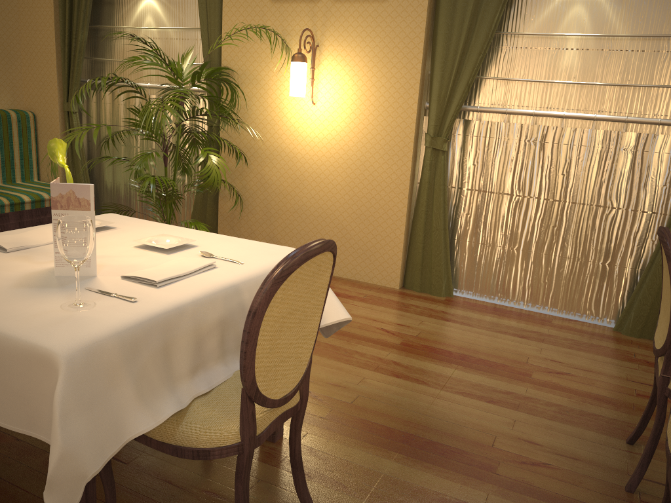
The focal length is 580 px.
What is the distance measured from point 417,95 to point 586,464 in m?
2.58

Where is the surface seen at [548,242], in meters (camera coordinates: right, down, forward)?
(1.45, -0.06, 3.94)

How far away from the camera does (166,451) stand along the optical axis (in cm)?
154

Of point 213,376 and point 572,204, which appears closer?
point 213,376

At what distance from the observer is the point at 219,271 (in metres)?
1.86

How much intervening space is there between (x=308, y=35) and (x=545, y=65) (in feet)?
5.26

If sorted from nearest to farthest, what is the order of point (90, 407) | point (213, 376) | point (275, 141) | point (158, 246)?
point (90, 407) → point (213, 376) → point (158, 246) → point (275, 141)

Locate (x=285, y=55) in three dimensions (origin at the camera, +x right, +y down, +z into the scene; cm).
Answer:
(-37, -147, 434)

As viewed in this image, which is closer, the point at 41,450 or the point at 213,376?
the point at 213,376

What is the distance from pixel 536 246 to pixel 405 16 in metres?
1.79

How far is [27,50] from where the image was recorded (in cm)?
551

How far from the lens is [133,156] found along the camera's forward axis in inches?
213

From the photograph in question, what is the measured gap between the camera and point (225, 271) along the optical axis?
186 cm

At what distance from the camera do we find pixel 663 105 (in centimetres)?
355

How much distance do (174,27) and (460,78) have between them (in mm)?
2566

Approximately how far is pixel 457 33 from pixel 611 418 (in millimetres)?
2509

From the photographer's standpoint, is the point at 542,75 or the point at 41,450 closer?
the point at 41,450

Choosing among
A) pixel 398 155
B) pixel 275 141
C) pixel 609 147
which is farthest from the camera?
pixel 275 141

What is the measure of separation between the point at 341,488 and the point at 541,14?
319 cm

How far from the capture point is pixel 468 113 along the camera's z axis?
406 centimetres

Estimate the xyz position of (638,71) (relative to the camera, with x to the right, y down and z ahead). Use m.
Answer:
(1.86, -1.10, 3.57)

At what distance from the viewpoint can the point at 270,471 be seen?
2097 millimetres

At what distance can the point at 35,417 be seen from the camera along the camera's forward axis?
52.0 inches
